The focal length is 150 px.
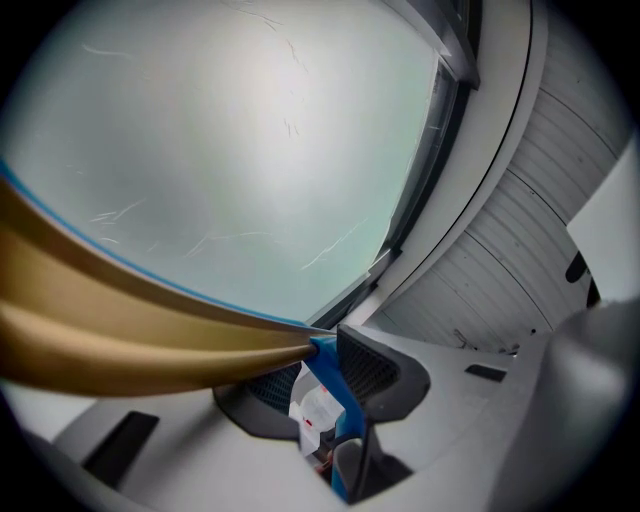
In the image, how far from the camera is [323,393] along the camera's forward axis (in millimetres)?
707

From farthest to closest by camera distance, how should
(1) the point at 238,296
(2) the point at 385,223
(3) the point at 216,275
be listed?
(2) the point at 385,223, (1) the point at 238,296, (3) the point at 216,275

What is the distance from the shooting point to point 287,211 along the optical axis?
35.5 cm

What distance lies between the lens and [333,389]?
0.327ft

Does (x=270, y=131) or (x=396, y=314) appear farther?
(x=396, y=314)

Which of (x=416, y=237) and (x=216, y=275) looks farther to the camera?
(x=416, y=237)

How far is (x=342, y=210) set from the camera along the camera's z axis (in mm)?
505

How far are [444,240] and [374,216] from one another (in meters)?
1.088

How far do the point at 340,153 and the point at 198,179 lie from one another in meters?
0.316

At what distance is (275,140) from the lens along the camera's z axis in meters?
0.224

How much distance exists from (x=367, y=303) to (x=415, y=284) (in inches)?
31.84

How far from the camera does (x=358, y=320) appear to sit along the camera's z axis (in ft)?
6.853

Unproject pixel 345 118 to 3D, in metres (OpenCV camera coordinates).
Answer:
(0.063, -0.308, 0.270)

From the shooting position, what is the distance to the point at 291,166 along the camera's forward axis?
28.1 cm

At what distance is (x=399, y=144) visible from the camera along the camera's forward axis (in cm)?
45.6

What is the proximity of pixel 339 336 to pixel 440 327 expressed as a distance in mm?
2986

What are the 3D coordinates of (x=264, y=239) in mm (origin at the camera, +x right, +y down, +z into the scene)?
(-132, -37, 364)
